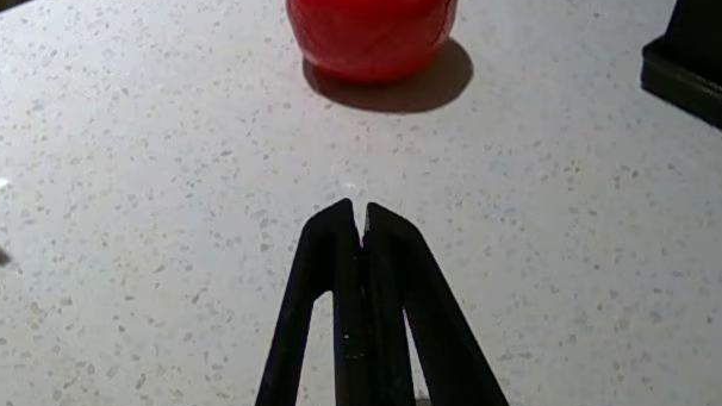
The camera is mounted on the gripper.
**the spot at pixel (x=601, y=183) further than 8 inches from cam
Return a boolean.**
true

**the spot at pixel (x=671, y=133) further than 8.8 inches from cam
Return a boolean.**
true

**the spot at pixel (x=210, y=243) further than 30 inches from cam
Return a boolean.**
false

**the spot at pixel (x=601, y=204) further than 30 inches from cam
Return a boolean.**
false

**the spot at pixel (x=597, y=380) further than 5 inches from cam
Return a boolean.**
true

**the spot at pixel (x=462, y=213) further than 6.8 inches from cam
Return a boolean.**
true

